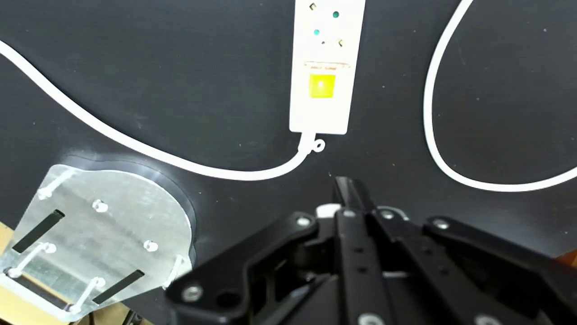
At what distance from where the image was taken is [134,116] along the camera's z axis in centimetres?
32.4

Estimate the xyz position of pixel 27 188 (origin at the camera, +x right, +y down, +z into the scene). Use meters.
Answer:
(-0.293, 0.027, 0.370)

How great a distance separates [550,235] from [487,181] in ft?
0.379

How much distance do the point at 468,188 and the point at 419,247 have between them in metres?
0.291

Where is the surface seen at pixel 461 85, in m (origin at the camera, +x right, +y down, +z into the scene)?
(0.154, -0.071, 0.297)

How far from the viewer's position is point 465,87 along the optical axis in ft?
0.975

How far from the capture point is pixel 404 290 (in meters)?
0.090

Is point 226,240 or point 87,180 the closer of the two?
point 87,180

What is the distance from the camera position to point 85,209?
0.357m

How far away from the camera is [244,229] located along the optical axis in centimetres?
38.7

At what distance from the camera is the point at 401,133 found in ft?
1.054

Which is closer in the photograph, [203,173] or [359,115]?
[359,115]

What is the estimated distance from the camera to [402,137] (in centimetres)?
32.3

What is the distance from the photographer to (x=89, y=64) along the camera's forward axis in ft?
0.984

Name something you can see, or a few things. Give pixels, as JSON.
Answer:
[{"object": "thick white cable", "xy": [135, 142]}]

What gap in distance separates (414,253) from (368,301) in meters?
0.029

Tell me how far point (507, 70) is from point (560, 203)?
173 mm

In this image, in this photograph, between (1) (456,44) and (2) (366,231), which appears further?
(1) (456,44)
